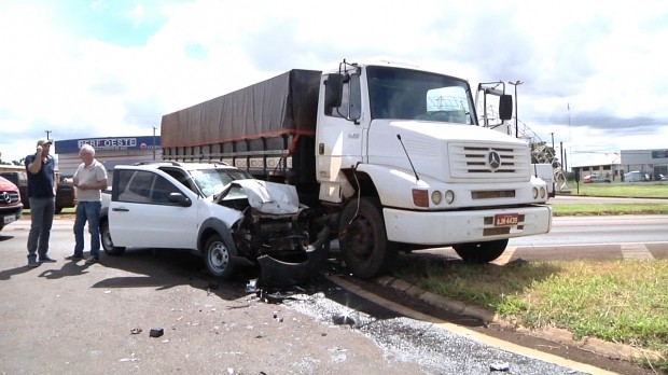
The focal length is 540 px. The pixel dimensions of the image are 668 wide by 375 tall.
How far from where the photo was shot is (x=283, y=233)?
23.6 feet

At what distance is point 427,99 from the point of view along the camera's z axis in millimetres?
7711

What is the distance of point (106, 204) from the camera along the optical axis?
371 inches

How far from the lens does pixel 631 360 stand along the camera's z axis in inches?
165

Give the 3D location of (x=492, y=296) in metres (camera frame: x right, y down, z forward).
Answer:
(1.69, 1.17, 5.79)

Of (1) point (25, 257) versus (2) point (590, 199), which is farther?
(2) point (590, 199)

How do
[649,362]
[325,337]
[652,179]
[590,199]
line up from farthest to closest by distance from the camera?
[652,179], [590,199], [325,337], [649,362]

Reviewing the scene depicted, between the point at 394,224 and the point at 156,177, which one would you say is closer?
the point at 394,224

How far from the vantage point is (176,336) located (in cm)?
492

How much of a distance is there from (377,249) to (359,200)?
0.74 meters

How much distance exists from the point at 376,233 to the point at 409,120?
1.62 metres

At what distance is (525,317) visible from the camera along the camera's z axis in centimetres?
516

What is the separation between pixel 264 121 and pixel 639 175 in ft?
271

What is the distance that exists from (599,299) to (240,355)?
11.6 ft

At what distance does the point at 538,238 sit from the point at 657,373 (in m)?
8.04

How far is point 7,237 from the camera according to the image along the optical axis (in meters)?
12.3

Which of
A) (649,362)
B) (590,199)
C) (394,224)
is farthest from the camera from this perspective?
(590,199)

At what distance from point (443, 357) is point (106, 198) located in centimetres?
709

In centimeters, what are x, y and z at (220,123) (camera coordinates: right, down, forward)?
(-237, -134, 1134)

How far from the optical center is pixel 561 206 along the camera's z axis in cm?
2264

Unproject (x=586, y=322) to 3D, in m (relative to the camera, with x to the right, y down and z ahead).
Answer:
(2.24, 1.20, 4.82)

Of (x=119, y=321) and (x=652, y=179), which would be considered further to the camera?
(x=652, y=179)

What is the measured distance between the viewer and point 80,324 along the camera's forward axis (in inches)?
209
